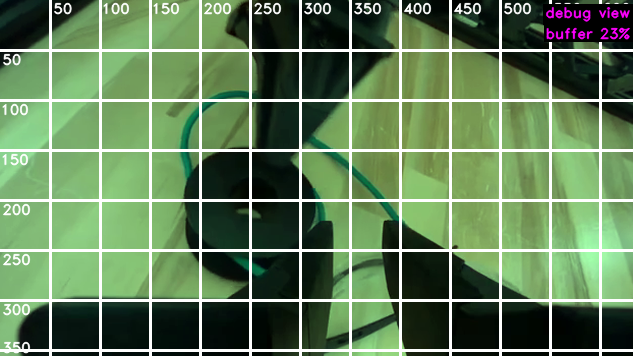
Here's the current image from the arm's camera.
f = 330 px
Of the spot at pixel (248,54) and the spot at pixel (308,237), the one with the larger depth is the spot at pixel (248,54).
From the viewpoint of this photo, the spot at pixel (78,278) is sixteen centimetres away.
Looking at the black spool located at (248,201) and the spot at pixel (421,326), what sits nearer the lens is the spot at pixel (421,326).
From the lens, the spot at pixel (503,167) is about thirty centimetres away.
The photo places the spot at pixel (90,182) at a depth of eighteen centimetres.
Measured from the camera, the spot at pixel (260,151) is seventeen centimetres away.
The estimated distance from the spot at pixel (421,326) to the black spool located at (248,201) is fourteen centimetres.
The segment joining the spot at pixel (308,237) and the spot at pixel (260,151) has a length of nine centimetres.
